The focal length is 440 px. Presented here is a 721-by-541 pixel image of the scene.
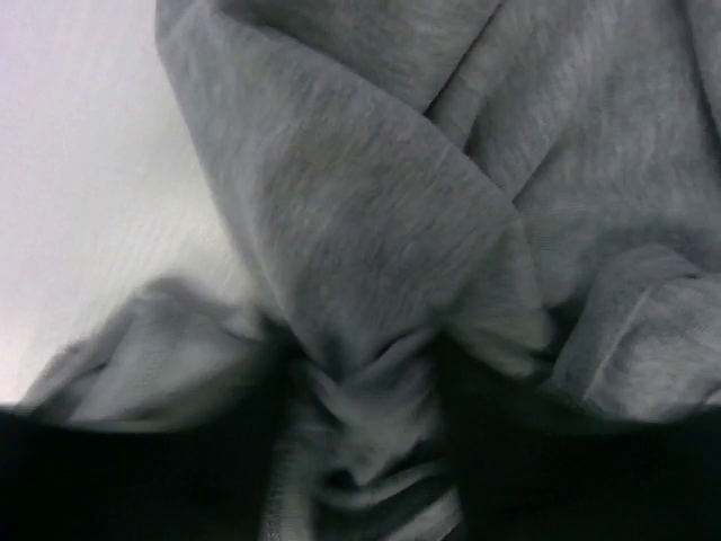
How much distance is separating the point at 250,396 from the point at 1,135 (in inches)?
4.90

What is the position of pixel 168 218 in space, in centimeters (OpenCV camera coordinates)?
(-6.5, -1.9, 14.4)

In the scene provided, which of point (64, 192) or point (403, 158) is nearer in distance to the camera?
point (403, 158)

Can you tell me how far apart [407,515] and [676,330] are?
0.09m

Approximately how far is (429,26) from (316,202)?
4.6cm

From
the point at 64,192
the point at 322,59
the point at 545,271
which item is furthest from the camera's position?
the point at 64,192

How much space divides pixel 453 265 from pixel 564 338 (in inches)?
1.62

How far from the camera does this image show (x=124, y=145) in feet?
0.45

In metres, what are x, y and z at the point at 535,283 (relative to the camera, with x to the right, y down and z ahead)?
(0.045, 0.002, 0.117)

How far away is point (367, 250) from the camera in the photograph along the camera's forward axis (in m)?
0.11

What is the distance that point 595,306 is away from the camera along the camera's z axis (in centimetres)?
11.2

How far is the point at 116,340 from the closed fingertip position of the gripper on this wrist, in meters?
0.08

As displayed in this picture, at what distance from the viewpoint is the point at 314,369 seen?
120mm

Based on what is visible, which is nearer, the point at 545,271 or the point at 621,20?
the point at 621,20

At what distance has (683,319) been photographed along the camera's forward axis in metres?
0.10

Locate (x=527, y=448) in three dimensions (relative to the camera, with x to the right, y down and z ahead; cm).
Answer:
(2.0, 2.2, 5.5)

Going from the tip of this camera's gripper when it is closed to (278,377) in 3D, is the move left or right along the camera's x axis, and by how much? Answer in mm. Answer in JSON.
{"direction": "left", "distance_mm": 20}

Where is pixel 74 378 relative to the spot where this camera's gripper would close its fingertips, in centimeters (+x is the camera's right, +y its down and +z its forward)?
(-9.9, 1.6, 0.2)

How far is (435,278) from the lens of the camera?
11.1 centimetres

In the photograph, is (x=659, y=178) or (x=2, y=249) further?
(x=2, y=249)

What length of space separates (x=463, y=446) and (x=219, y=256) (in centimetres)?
10.0

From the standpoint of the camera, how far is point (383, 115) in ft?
0.31

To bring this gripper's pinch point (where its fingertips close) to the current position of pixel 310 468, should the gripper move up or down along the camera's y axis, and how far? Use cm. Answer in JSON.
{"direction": "down", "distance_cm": 3.8}

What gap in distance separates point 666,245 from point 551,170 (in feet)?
0.11

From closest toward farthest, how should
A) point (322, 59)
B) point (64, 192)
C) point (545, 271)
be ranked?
point (322, 59) < point (545, 271) < point (64, 192)

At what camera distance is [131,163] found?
0.454 ft

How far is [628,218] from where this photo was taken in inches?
4.30
